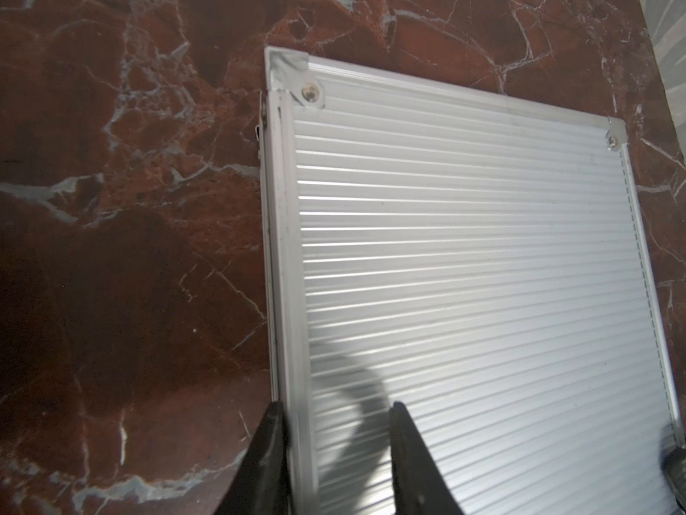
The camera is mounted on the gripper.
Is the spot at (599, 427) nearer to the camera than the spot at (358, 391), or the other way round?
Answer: spot at (358, 391)
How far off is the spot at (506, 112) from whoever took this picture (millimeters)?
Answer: 130
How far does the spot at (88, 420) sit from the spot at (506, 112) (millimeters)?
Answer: 219
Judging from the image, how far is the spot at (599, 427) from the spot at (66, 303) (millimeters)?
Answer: 235
